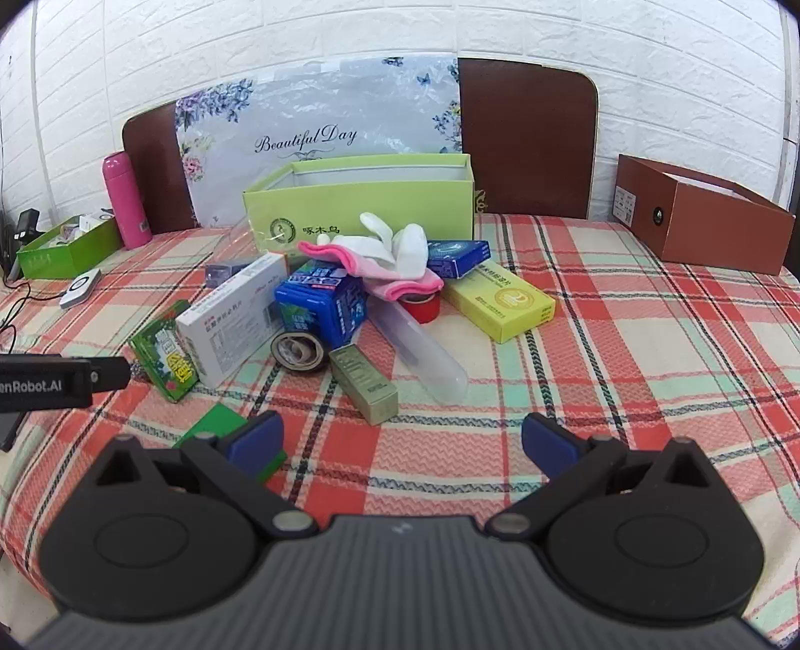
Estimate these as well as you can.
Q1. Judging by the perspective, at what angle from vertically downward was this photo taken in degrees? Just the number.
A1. 53

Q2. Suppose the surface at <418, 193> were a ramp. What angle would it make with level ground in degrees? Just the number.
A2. 90

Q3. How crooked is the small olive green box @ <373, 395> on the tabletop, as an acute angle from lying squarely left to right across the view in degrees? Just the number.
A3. 56

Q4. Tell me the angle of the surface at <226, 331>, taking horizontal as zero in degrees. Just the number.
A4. 88

